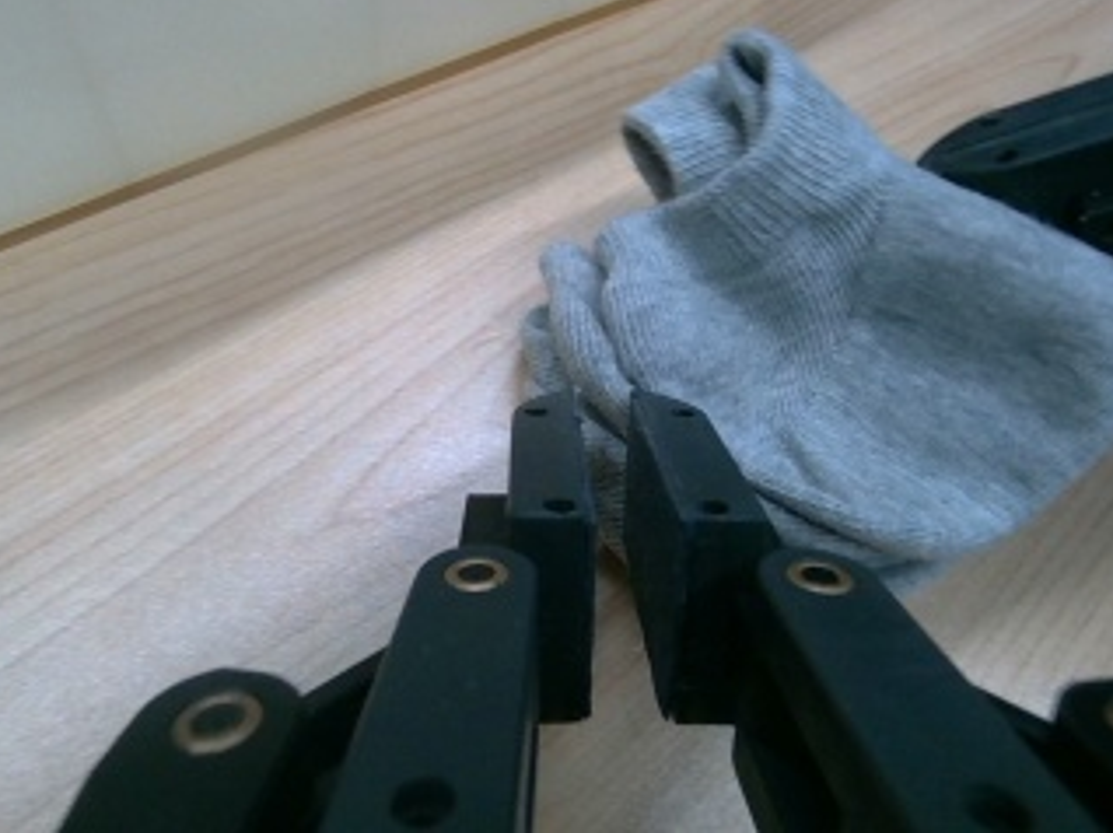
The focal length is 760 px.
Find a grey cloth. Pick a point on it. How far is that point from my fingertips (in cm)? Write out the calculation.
Where the fingertips would meet: at (593, 463), depth ≈ 11.4 cm
Grey cloth: at (918, 351), depth ≈ 10.3 cm
Ahead = object depth − fingertip depth = 10.3 − 11.4 = -1.1 cm
Right of the fingertips ≈ 4.4 cm
Down from the fingertips ≈ -1.6 cm
Straight-line distance = √(ahead² + right² + down²) = √((-1.1)² + 4.4² + (-1.6)²) = 4.8 cm
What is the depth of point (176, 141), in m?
0.147
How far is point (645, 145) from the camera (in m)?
0.118
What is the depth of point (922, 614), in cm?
11.9
